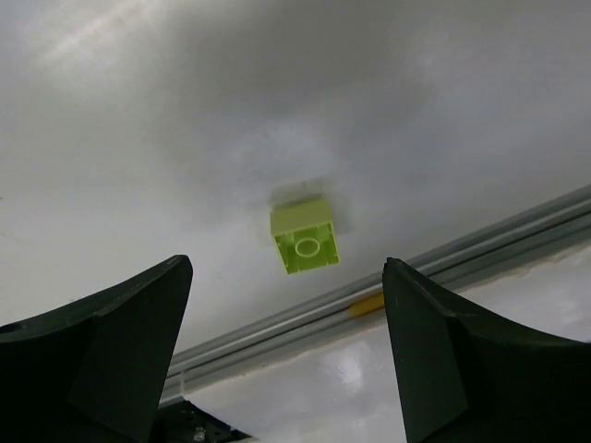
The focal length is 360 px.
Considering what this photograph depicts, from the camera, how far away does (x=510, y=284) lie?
0.245 m

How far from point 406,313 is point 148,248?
0.156 metres

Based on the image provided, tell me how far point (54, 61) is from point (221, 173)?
8.2 cm

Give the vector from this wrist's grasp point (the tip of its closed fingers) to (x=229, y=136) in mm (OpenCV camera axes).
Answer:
(-25, -59, 22)

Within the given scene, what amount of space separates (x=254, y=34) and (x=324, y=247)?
0.105 meters

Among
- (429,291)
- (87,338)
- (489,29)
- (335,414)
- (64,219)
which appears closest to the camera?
(87,338)

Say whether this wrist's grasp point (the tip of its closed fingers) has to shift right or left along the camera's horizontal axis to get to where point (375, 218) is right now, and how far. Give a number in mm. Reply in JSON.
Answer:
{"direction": "right", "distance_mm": 52}

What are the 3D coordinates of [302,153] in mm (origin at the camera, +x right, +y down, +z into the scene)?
(3, -35, 180)

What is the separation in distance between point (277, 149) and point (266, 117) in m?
0.017

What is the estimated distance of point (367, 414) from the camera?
1.175 feet

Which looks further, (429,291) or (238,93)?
(238,93)

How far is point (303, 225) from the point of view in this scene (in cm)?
18.0

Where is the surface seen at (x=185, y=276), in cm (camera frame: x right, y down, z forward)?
(-4.4, 2.1, 14.4)

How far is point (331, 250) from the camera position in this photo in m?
0.192

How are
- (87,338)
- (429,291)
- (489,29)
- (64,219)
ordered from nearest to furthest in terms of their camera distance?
(87,338) → (429,291) → (489,29) → (64,219)

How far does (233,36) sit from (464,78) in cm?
10.4

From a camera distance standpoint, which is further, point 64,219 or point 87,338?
point 64,219

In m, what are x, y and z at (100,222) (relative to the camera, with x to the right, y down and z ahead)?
(-0.106, -0.001, 0.196)

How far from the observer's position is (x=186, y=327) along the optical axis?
258 millimetres

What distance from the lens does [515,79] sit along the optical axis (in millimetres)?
165

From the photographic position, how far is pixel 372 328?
264 millimetres

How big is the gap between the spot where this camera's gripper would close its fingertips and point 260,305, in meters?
0.109

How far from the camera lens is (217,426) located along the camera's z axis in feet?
1.140

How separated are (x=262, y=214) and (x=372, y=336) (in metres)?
0.135

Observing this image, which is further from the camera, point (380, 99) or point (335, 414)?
point (335, 414)

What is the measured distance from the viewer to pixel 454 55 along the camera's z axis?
15.7 cm

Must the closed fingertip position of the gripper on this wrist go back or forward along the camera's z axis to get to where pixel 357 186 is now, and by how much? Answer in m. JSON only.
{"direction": "forward", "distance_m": 0.046}
